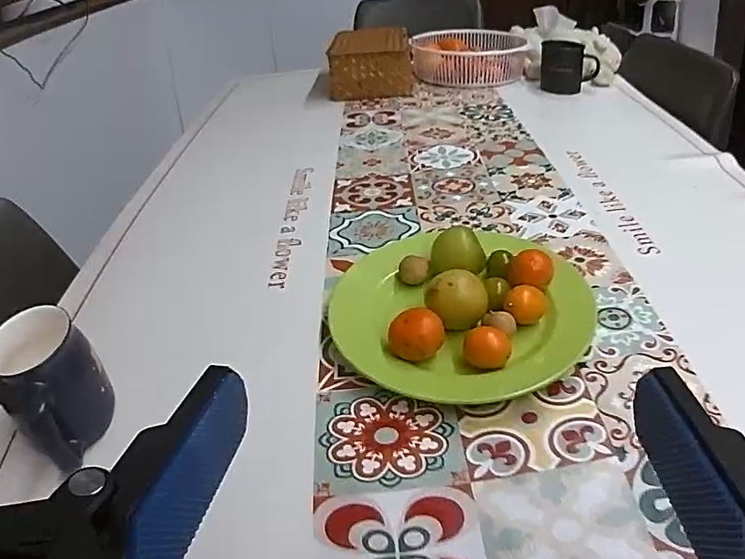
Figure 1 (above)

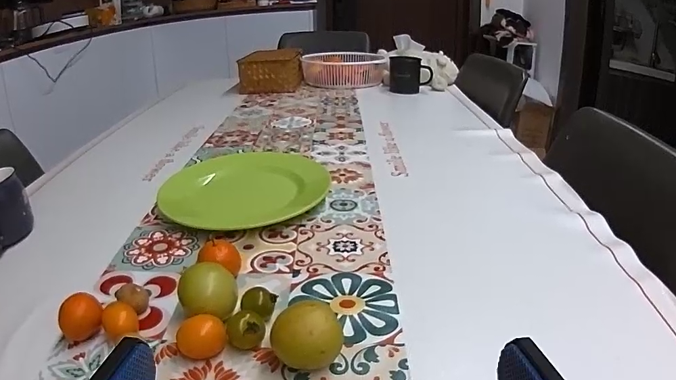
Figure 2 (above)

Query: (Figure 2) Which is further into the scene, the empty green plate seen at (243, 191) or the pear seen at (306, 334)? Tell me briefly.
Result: The empty green plate is further away.
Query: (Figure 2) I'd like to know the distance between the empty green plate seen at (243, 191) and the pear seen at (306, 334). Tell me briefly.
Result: Around 0.308 m.
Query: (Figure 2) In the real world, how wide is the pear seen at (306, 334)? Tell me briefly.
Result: 0.049 m, roughly.
